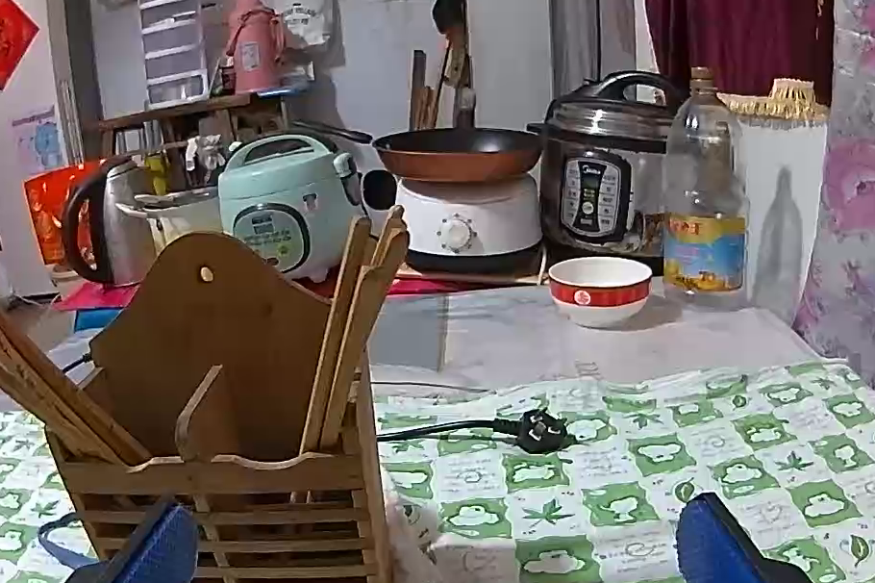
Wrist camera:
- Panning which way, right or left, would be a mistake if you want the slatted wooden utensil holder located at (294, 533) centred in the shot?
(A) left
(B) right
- B
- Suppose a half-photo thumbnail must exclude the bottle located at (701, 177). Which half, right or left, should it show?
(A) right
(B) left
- B
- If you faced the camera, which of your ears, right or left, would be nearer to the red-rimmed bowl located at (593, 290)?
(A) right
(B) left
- B
